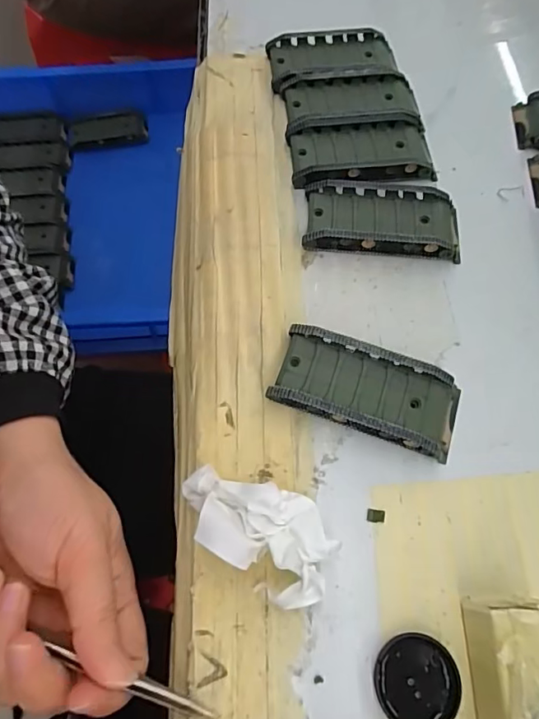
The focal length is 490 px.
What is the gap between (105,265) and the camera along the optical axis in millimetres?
593

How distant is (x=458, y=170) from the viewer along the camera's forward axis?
329 mm

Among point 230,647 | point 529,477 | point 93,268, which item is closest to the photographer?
point 230,647

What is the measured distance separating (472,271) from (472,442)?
108 millimetres

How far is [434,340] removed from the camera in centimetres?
27.9

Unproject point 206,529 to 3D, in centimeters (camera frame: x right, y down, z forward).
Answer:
(-2.6, 7.0, 21.0)

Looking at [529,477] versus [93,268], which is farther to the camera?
[93,268]

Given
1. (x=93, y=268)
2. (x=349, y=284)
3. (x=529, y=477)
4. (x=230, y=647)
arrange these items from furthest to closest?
1. (x=93, y=268)
2. (x=349, y=284)
3. (x=529, y=477)
4. (x=230, y=647)

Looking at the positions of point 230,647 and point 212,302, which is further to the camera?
point 212,302

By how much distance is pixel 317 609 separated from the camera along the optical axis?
232mm

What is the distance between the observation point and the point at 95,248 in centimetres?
59.5

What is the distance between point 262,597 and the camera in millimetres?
232

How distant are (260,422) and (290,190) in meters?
0.156

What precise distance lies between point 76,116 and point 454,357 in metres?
0.605

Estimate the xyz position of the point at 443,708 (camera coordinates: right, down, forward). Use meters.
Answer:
(0.074, 0.148, 0.217)

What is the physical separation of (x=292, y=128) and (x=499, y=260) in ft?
0.526

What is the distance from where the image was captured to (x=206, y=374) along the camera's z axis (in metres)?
0.266

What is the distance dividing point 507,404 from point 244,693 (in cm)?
19.1

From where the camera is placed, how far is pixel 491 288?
0.296 metres

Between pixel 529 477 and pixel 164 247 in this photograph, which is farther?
pixel 164 247

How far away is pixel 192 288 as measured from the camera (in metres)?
0.289

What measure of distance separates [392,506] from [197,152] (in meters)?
0.256

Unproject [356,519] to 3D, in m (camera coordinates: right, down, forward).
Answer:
(0.043, 0.078, 0.246)
